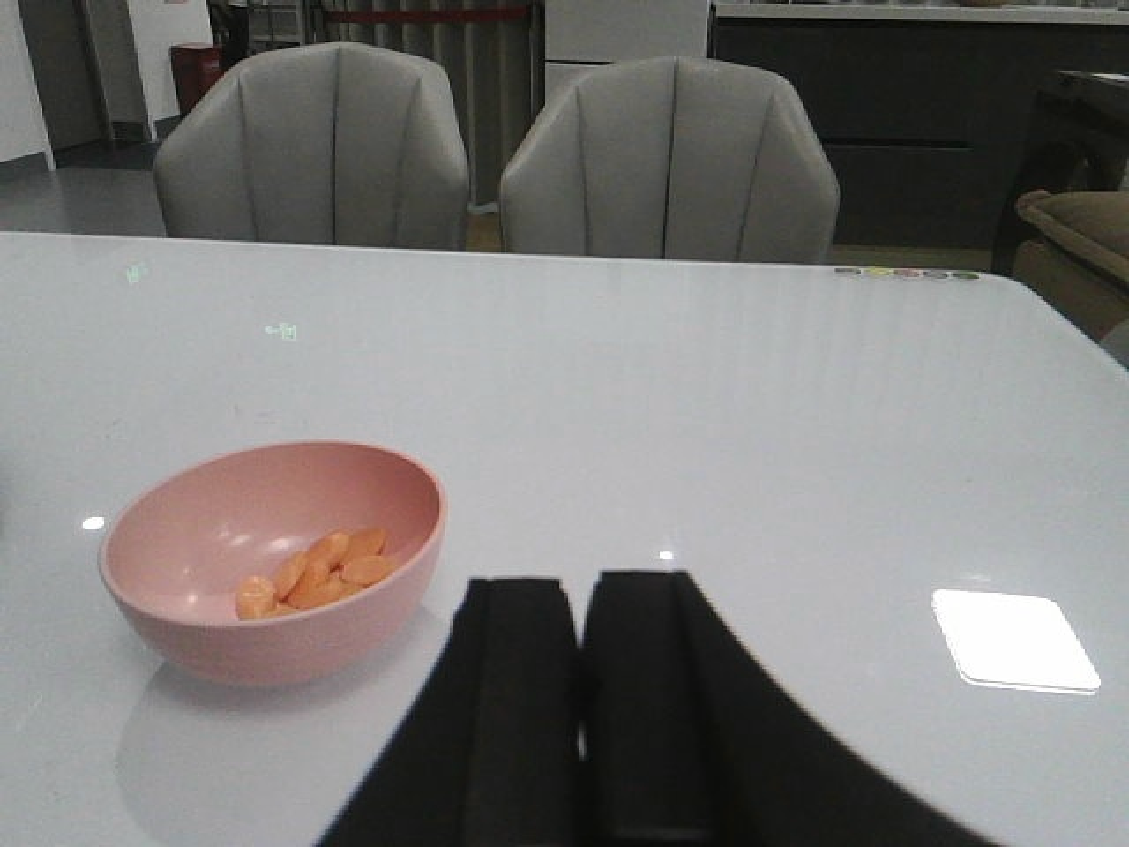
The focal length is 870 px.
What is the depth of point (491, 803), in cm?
7.8
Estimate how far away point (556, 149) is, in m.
1.264
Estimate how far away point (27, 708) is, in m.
0.340
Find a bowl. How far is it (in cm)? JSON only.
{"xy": [230, 519], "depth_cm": 39.6}
